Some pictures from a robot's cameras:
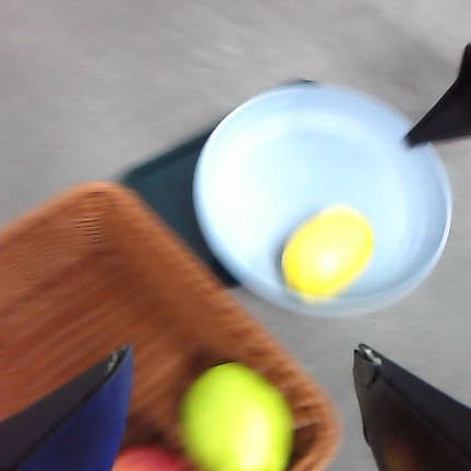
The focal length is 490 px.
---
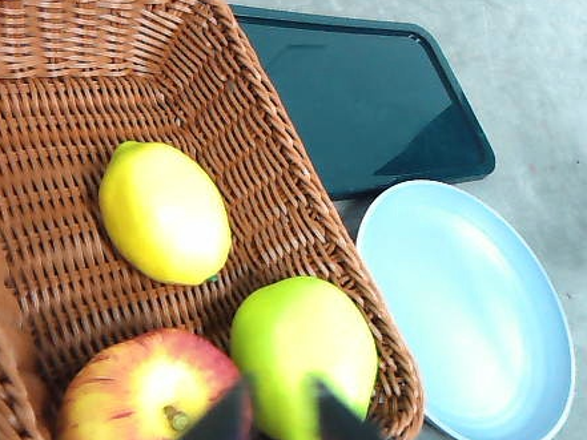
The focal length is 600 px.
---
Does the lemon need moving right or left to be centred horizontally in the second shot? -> Right
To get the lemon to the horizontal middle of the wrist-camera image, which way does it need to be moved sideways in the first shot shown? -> Left
